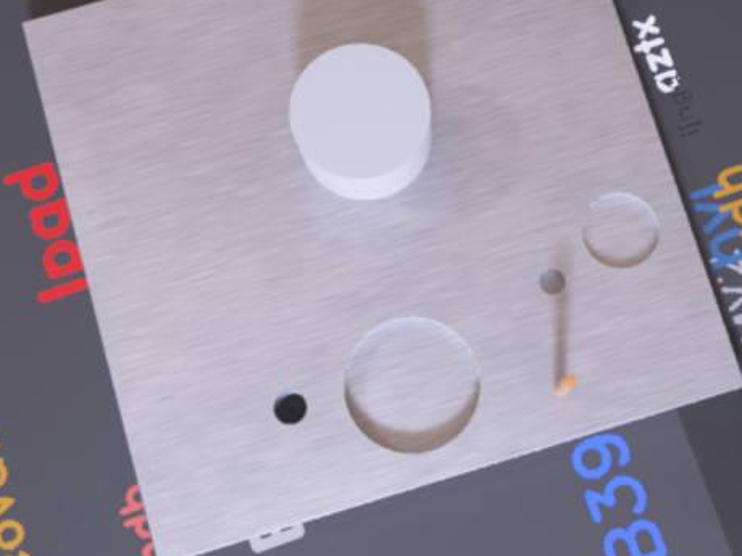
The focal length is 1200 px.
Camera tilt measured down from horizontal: 80°
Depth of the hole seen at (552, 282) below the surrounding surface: 0.007 m
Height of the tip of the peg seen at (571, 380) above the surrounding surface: 0.037 m
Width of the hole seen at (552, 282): 0.009 m
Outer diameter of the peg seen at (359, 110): 0.047 m
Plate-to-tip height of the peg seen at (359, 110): 0.029 m
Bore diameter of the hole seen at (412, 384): 0.047 m
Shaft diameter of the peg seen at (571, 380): 0.004 m
